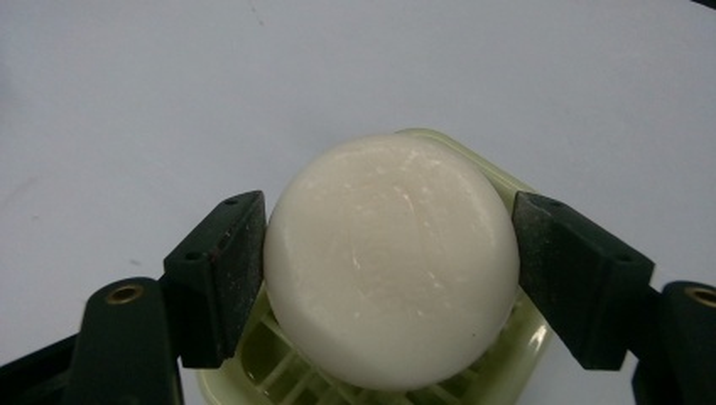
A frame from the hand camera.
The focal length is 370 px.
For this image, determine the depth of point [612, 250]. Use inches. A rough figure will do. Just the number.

3

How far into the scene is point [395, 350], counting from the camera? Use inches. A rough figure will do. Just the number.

3

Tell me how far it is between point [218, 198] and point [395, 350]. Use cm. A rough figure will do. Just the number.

12

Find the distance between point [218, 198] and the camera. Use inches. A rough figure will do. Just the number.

7

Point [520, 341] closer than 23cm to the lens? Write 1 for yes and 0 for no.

1

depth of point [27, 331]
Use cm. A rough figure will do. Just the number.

14

